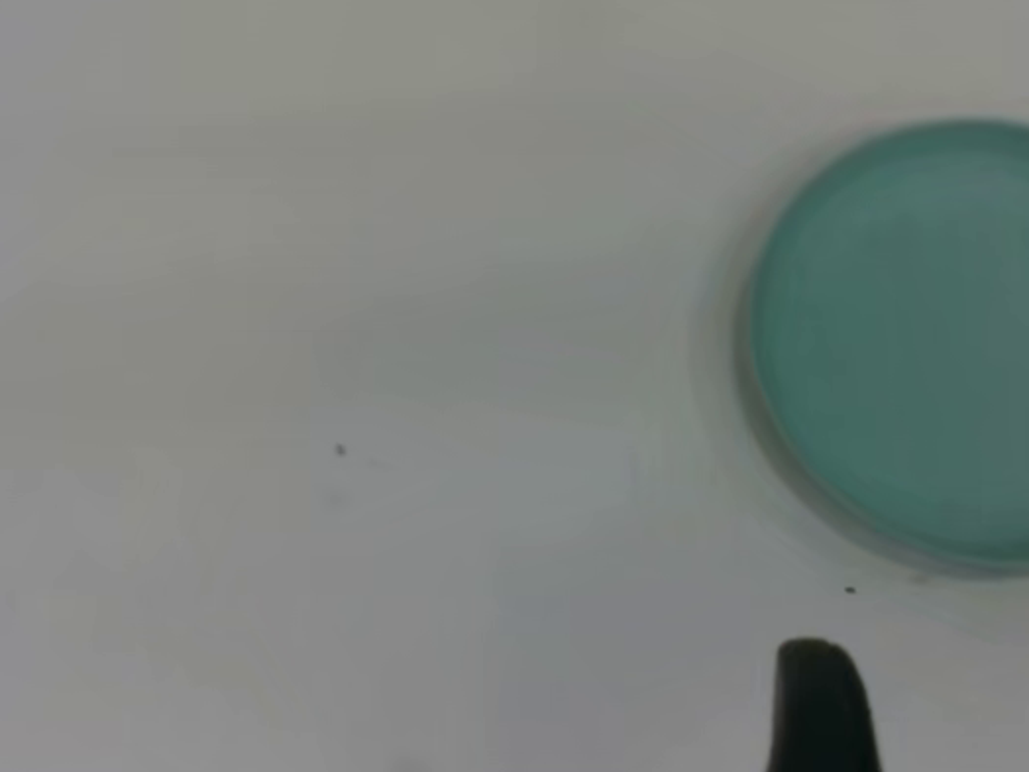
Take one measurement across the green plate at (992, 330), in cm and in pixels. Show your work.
Real size ≈ 19.7 cm
Edge pixels: (993, 122), (993, 564)
Size in pixels = 564 − 122 = 442 px
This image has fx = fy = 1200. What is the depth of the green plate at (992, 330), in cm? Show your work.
Distance = focal length × real size ÷ size in pixels = 1200 × 19.7 ÷ 442 = 53.5 cm
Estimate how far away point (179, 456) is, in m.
0.484
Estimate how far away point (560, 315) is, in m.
0.509
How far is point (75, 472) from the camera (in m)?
0.480
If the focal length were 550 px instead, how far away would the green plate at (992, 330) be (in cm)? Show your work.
Distance = focal length × real size ÷ size in pixels = 550 × 19.7 ÷ 442 = 24.5 cm
